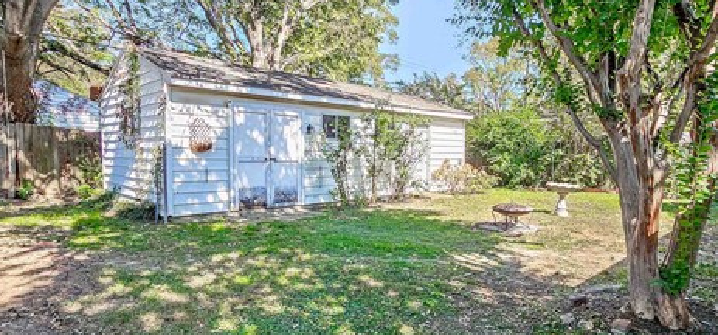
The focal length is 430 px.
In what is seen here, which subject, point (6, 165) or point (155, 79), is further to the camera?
point (6, 165)

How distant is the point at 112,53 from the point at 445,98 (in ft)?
53.6

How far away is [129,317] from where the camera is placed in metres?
3.29

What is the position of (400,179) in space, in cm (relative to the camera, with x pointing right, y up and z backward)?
(107, -30, -1057)

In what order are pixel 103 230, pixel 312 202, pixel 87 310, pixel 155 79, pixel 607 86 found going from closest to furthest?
pixel 607 86 < pixel 87 310 < pixel 103 230 < pixel 155 79 < pixel 312 202

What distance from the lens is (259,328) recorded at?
3.04 metres

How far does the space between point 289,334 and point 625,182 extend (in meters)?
2.51

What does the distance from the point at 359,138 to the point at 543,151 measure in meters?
6.51

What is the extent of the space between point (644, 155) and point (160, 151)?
6877mm

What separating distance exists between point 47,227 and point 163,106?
2.43 meters

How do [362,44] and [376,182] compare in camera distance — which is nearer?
[376,182]

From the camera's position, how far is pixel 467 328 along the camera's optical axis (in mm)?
2974

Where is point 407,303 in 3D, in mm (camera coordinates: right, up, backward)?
(401, -1106, -3448)

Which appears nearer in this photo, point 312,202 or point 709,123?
point 709,123

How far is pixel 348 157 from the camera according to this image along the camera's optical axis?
31.9 feet

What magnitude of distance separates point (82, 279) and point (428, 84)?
2329 centimetres

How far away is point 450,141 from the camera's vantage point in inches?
487

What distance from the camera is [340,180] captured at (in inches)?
366

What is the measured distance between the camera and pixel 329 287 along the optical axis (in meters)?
3.87

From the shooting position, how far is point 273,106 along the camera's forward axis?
8.67m

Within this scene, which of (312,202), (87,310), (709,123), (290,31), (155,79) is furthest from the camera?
(290,31)

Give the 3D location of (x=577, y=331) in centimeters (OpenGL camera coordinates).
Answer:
(153, -114, -283)

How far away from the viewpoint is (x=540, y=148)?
12.9 metres
